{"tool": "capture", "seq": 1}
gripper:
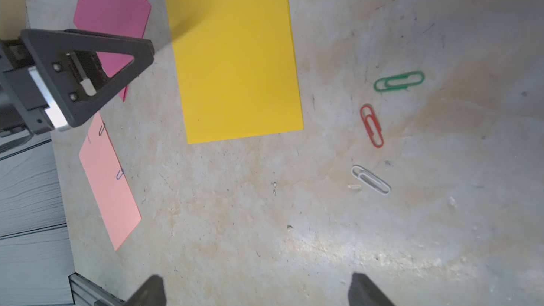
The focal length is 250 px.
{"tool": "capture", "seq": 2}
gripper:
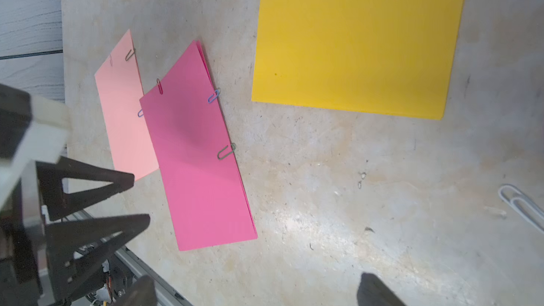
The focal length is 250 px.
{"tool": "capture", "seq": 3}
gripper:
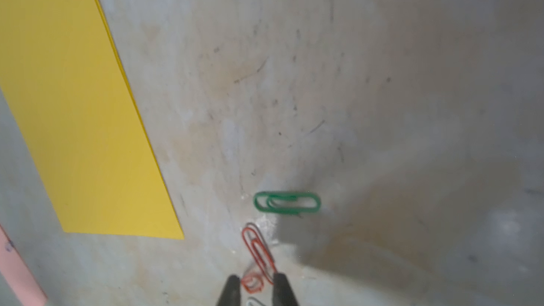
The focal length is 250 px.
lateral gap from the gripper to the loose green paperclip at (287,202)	0.4 inches right
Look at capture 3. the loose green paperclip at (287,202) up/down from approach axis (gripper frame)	1.0 inches up
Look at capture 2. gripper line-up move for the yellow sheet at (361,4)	2.7 inches right; 3.4 inches up
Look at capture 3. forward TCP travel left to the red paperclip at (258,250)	0.6 inches
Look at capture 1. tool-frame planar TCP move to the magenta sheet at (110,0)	8.6 inches left; 3.6 inches up
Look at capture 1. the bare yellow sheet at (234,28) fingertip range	7.7 inches
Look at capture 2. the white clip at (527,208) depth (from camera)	5.0 inches
